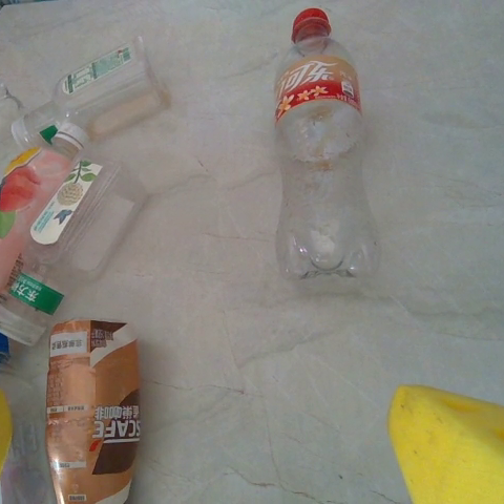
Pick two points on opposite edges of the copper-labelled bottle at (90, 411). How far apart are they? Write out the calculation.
True size ≈ 5.6 cm
Edges: (46, 411), (139, 411)
Size in the image = 139 - 46 = 93 px
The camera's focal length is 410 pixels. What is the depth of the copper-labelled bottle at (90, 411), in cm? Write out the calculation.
Distance from the camera = focal length * true size / size in the image = 410 * 5.6 / 93 = 24.7 cm
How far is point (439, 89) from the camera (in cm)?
31.6
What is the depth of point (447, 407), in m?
0.076
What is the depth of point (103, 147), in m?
0.429
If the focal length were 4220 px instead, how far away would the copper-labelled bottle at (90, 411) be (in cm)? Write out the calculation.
Distance from the camera = focal length * true size / size in the image = 4220 * 5.6 / 93 = 254.1 cm
